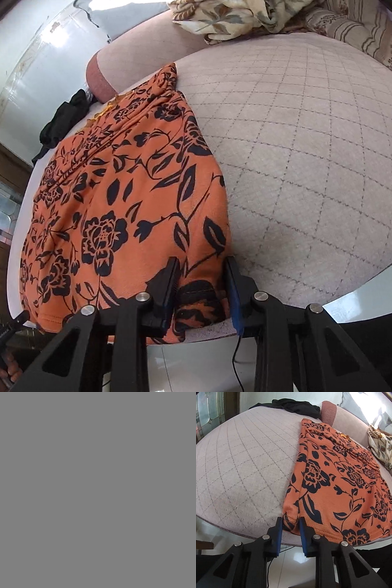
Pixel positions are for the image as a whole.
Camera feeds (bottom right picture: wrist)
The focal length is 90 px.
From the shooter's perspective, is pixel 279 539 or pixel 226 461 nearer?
pixel 279 539

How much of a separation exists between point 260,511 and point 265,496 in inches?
0.92

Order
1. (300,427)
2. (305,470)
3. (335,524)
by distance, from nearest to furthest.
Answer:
1. (335,524)
2. (305,470)
3. (300,427)

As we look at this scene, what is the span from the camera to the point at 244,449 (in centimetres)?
17.1

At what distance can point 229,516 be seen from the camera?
105 mm

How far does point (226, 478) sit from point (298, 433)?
257 millimetres

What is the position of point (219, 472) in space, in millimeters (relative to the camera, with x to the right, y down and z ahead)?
(-139, -36, 131)

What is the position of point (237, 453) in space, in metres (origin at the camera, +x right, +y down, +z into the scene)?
(-0.120, -0.080, 0.161)

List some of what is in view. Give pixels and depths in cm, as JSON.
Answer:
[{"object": "bed", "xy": [237, 464], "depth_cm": 14.7}, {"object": "orange dress", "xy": [342, 482], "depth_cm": 17.6}]

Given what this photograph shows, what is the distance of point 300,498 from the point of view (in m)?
0.134

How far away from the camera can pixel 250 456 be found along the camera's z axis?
0.538 feet

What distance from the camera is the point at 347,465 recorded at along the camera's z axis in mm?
221

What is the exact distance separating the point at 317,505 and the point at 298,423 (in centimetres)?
37.4

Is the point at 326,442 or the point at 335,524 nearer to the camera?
the point at 335,524

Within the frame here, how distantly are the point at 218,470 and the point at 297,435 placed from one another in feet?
0.784

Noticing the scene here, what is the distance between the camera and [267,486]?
0.140m

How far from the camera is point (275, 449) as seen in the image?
19.1 centimetres

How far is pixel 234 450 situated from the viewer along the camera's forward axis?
6.46 inches
